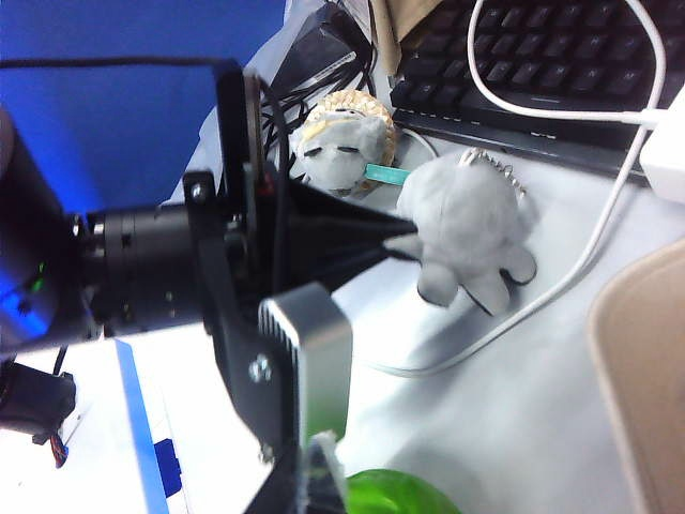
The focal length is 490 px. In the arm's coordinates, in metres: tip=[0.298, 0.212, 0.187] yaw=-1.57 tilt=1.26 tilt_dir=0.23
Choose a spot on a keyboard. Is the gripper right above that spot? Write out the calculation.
Keyboard: pixel (548, 54)
Where the gripper would land: below the picture
Offset right in the picture: about 0.063 m
Offset up in the picture: about 0.227 m
Picture right, in the arm's axes = (cos(yaw), sin(yaw)) = (cos(-1.57), sin(-1.57)) = (0.001, -1.000)
Picture up, in the arm's axes = (-sin(yaw), cos(yaw)) = (1.000, 0.001)
Move = offset right * picture right + offset up * picture up = 0.063 * (0.001, -1.000) + 0.227 * (1.000, 0.001) = (0.227, -0.063) m
Target = tip + move = (0.298, 0.212) + (0.227, -0.063) = (0.525, 0.149) m
Distance to move = sqrt(0.227^2 + (-0.063)^2) = 0.236 m
Lined up (within 0.02 m)? 0.236 >= 0.02, so no
